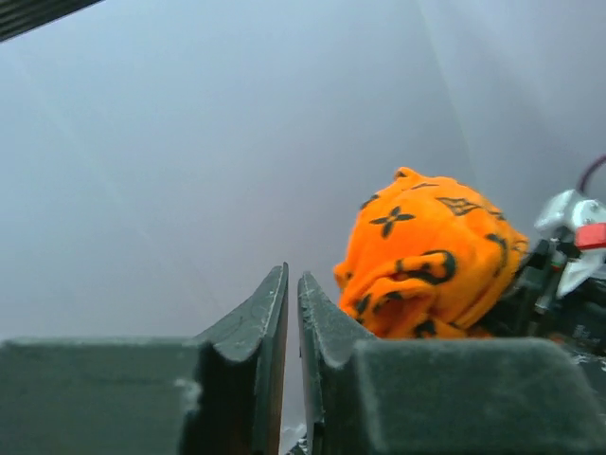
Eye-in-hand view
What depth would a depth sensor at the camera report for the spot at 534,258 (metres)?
About 0.31 m.

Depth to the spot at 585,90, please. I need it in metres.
About 0.71 m.

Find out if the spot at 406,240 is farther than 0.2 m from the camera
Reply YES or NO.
YES.

